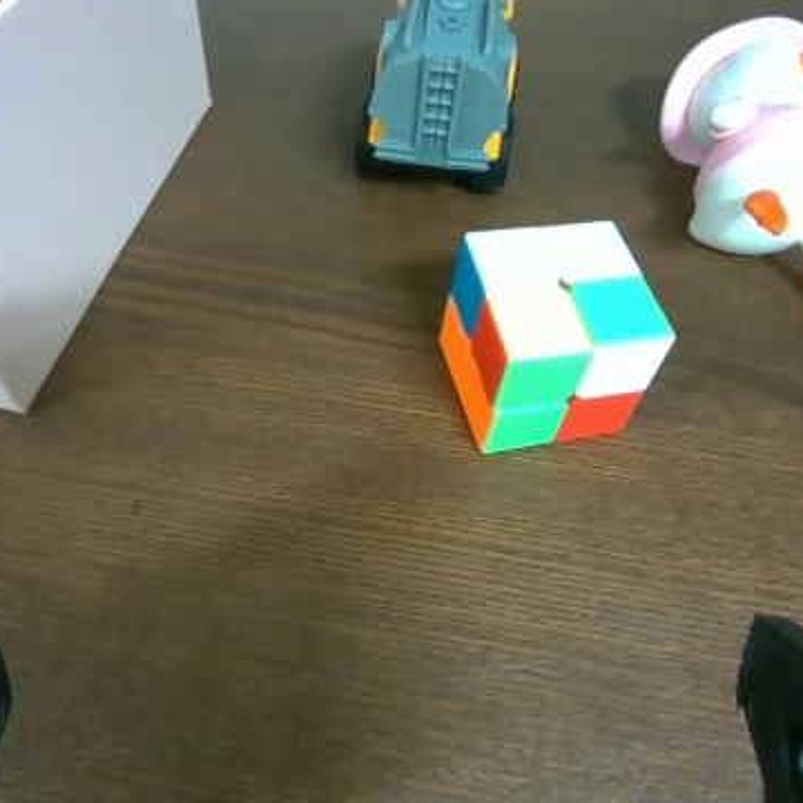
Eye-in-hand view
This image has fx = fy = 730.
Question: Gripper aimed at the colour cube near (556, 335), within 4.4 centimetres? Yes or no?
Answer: no

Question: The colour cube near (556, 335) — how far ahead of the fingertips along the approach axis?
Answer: approximately 0.118 metres

